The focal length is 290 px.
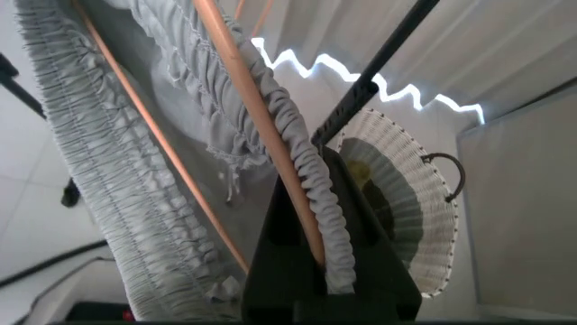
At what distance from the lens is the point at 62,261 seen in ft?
3.07

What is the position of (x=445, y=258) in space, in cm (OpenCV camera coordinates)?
(43.1, 26.0, 77.6)

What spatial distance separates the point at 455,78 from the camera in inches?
50.38

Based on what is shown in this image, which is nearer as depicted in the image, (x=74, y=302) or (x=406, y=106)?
(x=74, y=302)

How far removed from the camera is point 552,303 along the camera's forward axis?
0.99 m

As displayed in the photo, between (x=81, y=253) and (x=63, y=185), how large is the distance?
245mm

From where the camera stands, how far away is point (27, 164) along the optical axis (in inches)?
39.23

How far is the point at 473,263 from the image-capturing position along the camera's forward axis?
1265 millimetres

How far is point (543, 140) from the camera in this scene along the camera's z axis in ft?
3.64

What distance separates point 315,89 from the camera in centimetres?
134.3

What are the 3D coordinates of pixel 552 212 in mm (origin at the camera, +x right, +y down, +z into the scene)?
(966, 183, 1037)

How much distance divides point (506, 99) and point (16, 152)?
6.627 ft

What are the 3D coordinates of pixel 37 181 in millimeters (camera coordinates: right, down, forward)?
(-851, 65, 988)

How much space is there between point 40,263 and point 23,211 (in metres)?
0.18

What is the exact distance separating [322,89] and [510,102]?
2.976 feet

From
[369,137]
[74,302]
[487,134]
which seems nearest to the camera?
[74,302]

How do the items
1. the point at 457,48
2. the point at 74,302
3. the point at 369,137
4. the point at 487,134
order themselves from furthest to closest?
1. the point at 487,134
2. the point at 457,48
3. the point at 369,137
4. the point at 74,302

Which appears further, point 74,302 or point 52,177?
point 52,177

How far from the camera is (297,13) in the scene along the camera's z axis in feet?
3.67

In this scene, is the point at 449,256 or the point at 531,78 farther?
the point at 531,78

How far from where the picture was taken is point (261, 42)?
1.31 meters

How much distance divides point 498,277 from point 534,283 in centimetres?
12.8

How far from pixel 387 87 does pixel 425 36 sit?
1.085 feet
